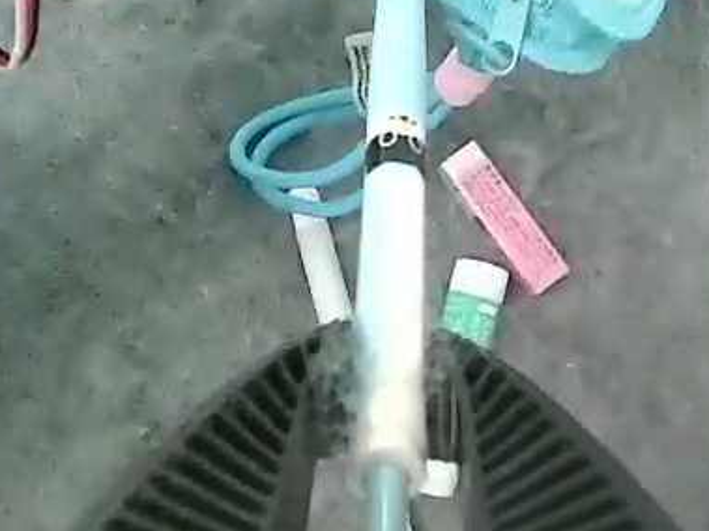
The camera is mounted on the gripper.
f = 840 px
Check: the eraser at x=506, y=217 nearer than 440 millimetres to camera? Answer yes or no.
yes
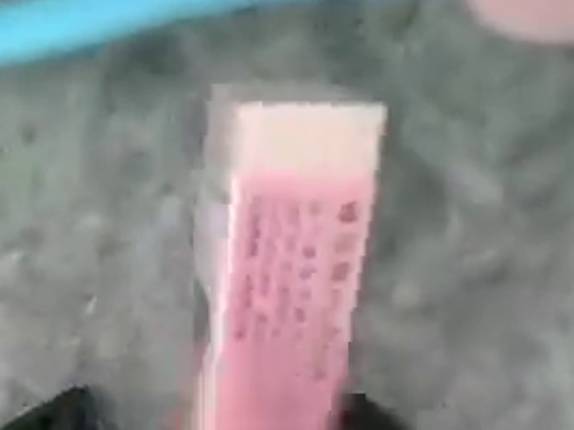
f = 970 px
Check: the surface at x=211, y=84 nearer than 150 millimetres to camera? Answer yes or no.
yes
